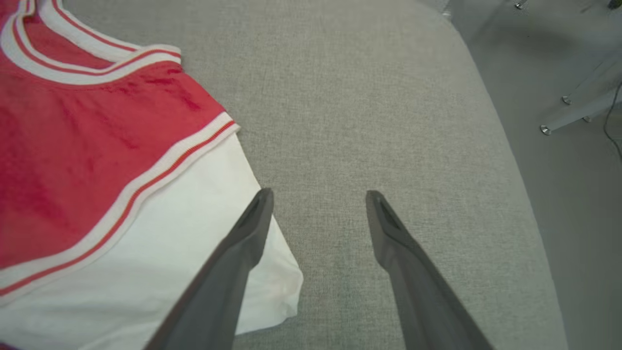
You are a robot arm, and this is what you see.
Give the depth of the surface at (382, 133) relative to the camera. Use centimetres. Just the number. 19.1
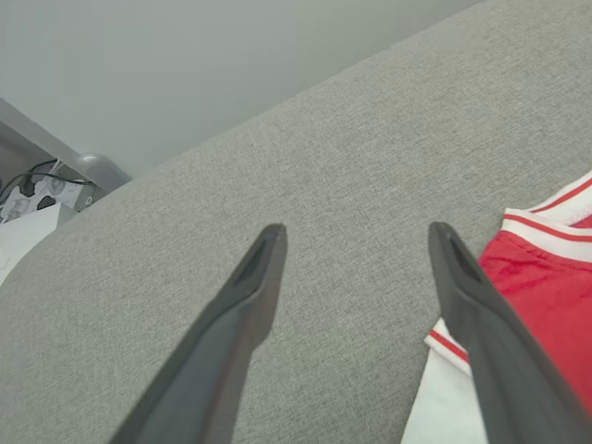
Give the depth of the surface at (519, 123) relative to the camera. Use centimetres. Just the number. 23.0
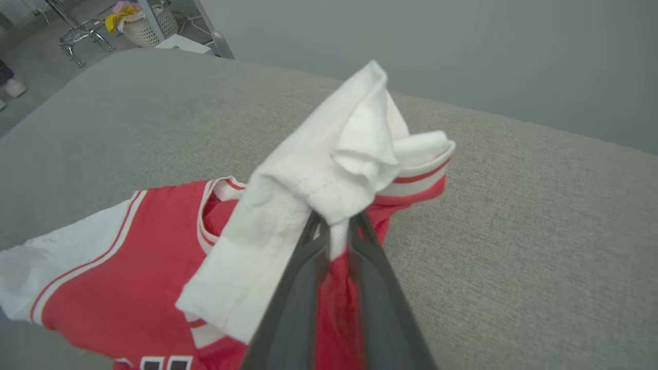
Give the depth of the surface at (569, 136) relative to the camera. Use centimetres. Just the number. 22.6
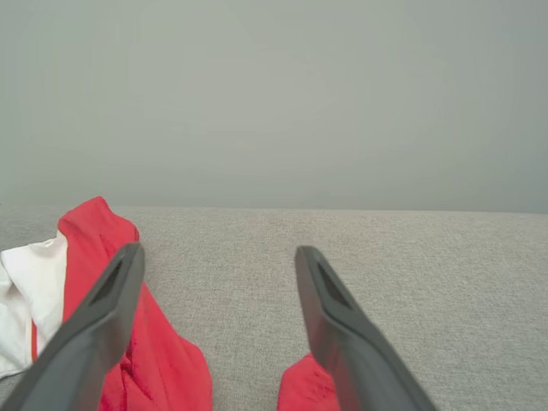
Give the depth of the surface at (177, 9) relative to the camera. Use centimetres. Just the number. 58.5
